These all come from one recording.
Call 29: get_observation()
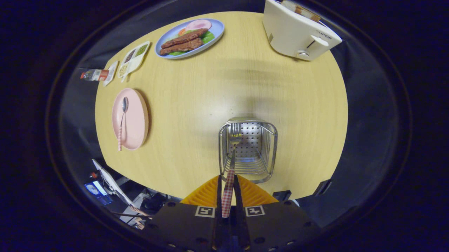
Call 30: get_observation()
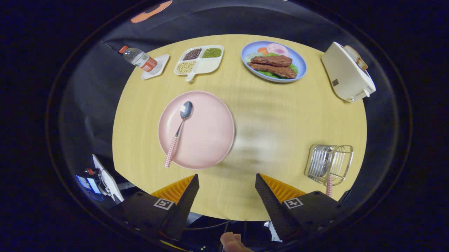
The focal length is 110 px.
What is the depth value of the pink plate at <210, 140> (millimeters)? About 277 millimeters
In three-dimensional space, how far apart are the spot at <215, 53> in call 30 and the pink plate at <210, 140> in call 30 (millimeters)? About 328 millimeters
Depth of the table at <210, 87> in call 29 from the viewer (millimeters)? About 239 millimeters
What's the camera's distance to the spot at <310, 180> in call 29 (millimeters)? About 245 millimeters
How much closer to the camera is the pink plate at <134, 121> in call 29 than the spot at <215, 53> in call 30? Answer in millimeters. 40 millimeters
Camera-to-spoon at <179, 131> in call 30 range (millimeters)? About 277 millimeters
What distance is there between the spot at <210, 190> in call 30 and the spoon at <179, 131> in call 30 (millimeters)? About 202 millimeters
